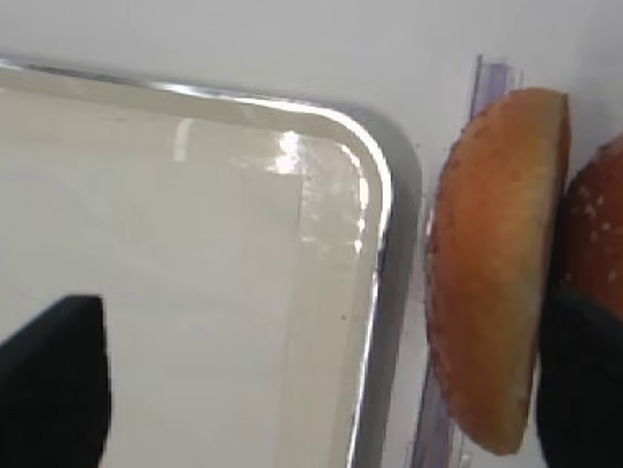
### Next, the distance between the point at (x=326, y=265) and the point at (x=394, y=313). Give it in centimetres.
2.9 cm.

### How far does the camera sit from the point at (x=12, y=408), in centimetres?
9.1 cm.

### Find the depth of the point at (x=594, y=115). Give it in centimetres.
25.7 cm.

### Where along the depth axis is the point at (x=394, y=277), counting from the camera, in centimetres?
27.7 cm.

